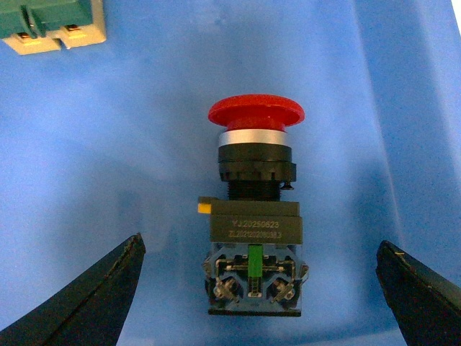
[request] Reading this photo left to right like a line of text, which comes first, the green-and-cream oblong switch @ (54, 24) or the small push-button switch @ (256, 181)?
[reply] The green-and-cream oblong switch
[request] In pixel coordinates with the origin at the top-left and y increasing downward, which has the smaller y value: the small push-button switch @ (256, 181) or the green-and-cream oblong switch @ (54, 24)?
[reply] The green-and-cream oblong switch
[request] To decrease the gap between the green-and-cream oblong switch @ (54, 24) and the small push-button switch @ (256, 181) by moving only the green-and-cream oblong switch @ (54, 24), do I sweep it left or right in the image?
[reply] Right
